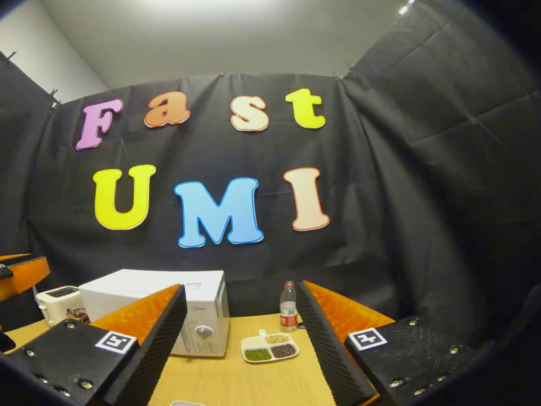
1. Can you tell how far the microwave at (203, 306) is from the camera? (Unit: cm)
44.6
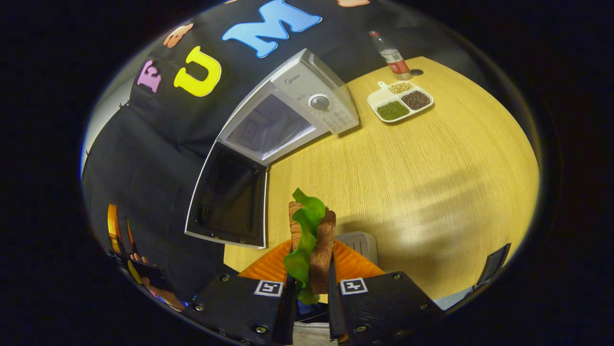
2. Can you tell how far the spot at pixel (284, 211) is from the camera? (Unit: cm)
42.7
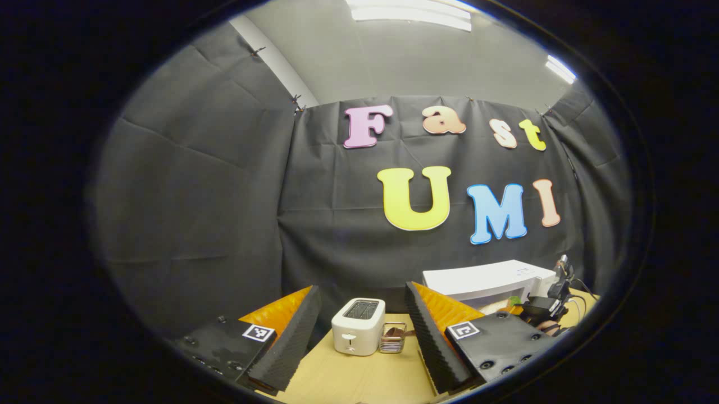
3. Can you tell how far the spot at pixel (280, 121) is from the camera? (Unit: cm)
91.4
